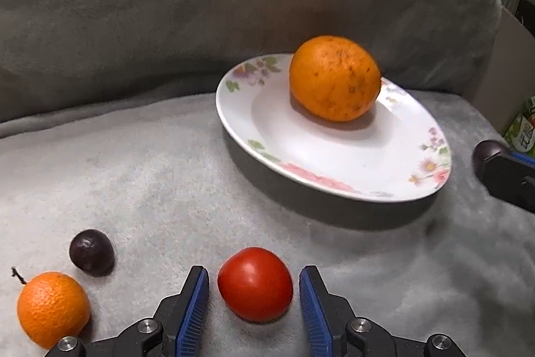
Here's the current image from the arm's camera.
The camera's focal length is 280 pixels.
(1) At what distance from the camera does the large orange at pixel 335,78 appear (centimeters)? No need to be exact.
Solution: about 18 cm
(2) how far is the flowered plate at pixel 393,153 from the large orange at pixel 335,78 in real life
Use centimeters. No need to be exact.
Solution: about 7 cm
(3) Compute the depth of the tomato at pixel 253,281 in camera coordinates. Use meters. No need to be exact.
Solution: about 0.11 m
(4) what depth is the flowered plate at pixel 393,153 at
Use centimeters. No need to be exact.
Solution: about 19 cm
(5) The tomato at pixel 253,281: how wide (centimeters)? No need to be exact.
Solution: about 3 cm
